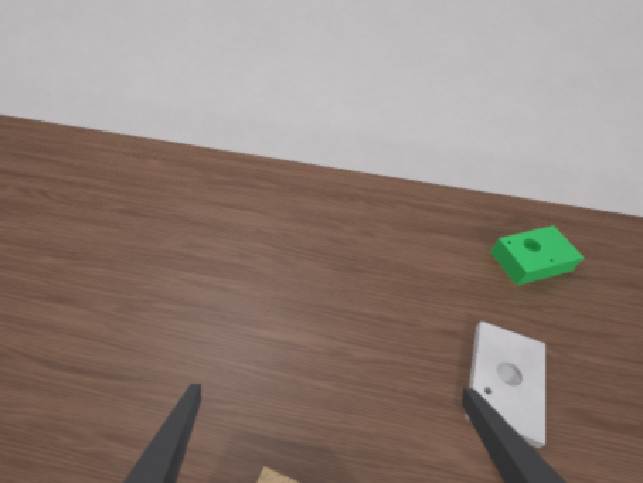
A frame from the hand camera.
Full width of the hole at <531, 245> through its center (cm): 2.1 cm
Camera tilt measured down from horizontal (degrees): 50°
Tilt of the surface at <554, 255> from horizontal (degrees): 1°
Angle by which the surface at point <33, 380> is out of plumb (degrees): 90°
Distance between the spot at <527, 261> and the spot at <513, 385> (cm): 15.7 cm
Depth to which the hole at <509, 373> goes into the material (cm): 0.7 cm
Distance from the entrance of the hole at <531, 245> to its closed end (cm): 1.2 cm
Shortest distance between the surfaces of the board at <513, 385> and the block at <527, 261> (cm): 7.9 cm
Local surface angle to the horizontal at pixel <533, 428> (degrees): 0°
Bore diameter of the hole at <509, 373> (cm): 2.6 cm
